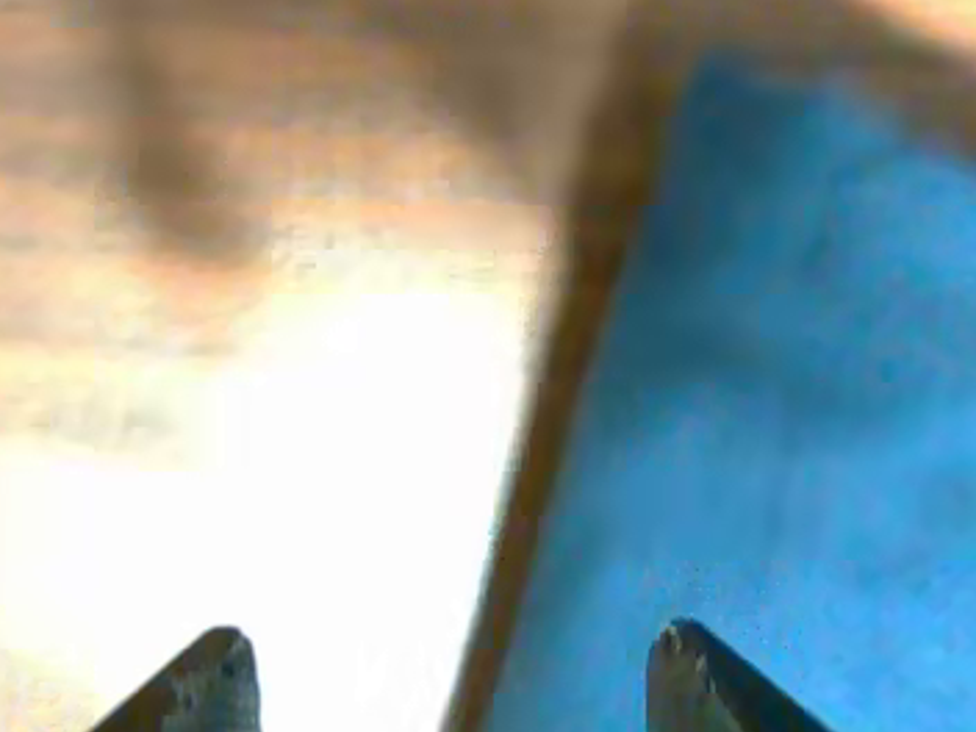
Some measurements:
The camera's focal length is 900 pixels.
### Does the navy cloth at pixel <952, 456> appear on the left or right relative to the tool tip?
I'm going with right.

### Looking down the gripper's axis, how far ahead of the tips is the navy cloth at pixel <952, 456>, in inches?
Approx. 2.3 in.

